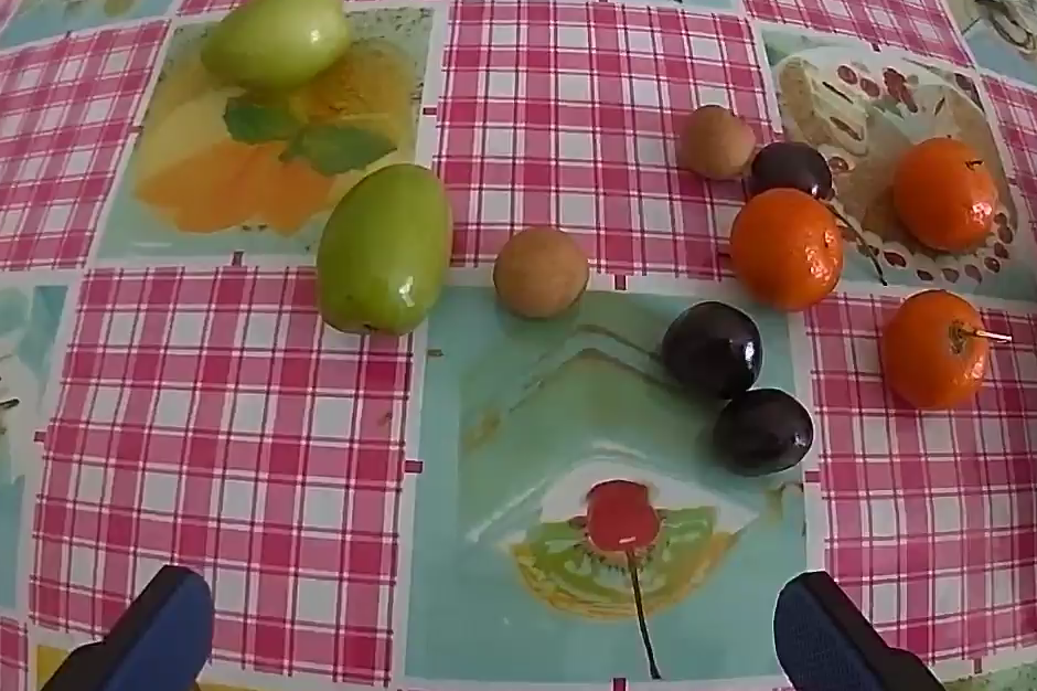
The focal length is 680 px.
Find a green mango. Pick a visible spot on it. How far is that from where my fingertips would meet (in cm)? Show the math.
Where the fingertips would meet: pixel (487, 549), depth ≈ 13.1 cm
Green mango: pixel (387, 236), depth ≈ 17.4 cm
Forward = object depth − fingertip depth = 17.4 − 13.1 = 4.3 cm
Right of the fingertips ≈ -2.6 cm
Down from the fingertips ≈ -7.0 cm
Distance = √(forward² + right² + down²) = √(4.3² + (-2.6)² + (-7.0)²) = 8.6 cm
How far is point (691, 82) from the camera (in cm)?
22.6
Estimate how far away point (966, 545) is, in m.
0.173
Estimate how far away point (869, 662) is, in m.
0.075
